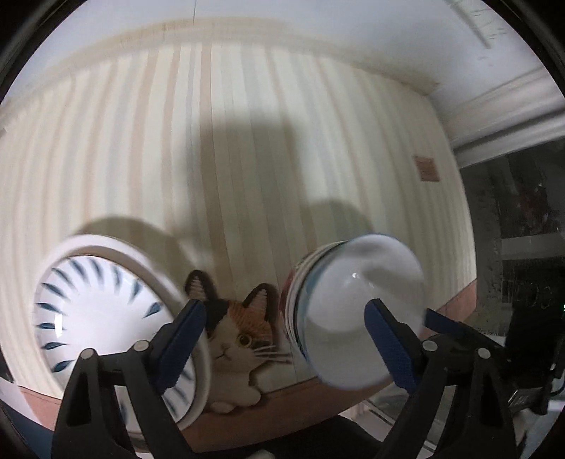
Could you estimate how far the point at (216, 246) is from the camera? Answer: Approximately 20.1cm.
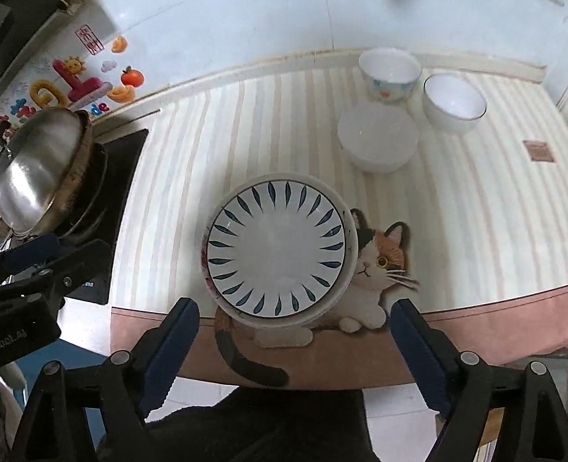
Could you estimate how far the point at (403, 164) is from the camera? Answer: Approximately 34.1cm.
